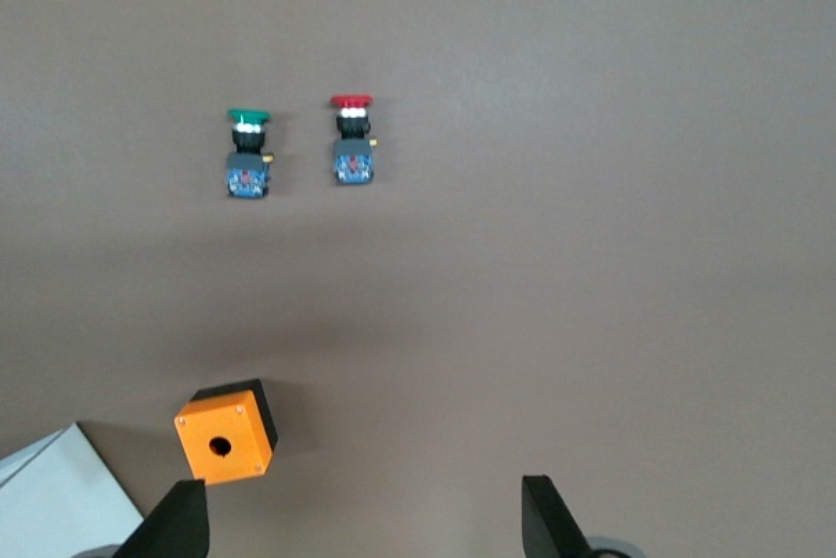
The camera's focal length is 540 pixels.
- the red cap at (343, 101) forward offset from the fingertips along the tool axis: 33.5 centimeters.
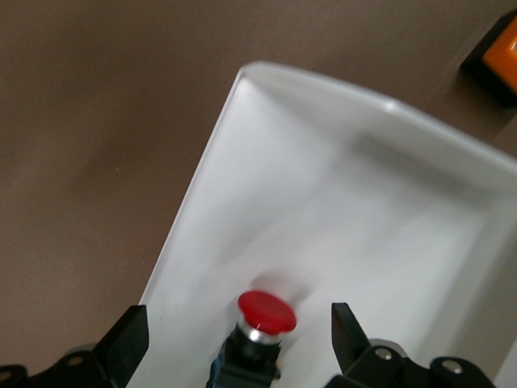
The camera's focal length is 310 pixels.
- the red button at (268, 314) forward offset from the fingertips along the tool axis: 2.2 centimeters.
